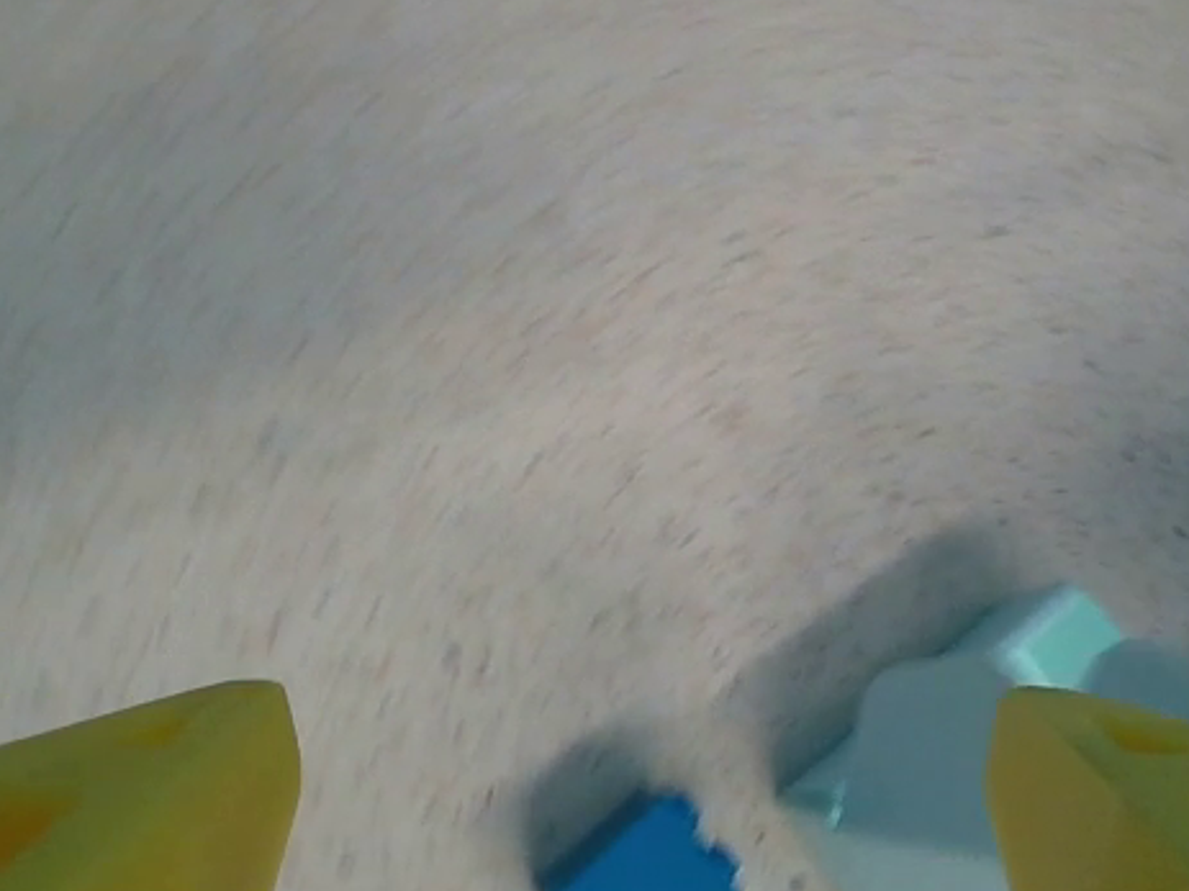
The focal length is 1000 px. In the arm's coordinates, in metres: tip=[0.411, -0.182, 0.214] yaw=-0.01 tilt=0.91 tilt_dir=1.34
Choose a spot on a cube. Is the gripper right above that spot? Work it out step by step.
Cube: pixel (640, 889)
Where the gripper would land: (445, 777)
Error right in the image ≈ 0.046 m
Error up in the image ≈ -0.026 m
Image right, in the arm's axes = (cos(yaw), sin(yaw)) = (cos(-0.01), sin(-0.01)) = (1.000, -0.010)
Image up, in the arm's axes = (-sin(yaw), cos(yaw)) = (0.010, 1.000)
Move = error right × image right + error up × image up = 0.046 × (1.000, -0.010) + (-0.026) × (0.010, 1.000) = (0.046, -0.026) m
New position = tip + move = (0.411, -0.182) + (0.046, -0.026) = (0.457, -0.208) m
Length of the move = √(0.046² + (-0.026)²) = 0.053 m
Lined up (within 0.02 m)? 0.053 ≥ 0.02, so no
